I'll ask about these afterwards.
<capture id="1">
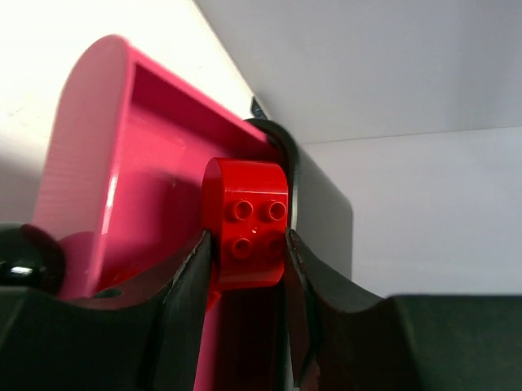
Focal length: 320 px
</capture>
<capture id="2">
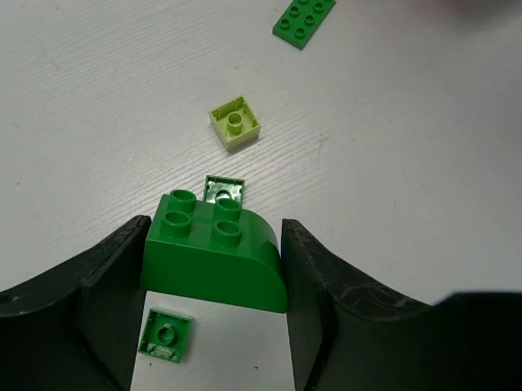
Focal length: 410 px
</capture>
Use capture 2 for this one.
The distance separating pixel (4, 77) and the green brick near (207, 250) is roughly 33.6 centimetres.
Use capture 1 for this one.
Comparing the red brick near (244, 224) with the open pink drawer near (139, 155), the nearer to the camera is the red brick.
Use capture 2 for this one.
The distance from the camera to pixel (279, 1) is 38.3 centimetres.
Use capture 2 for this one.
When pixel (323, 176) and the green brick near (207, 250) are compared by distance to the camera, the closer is the green brick near (207, 250).
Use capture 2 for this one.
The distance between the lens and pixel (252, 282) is 12.4 centimetres.
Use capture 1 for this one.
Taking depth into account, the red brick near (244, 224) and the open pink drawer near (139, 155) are 6.6 centimetres apart.
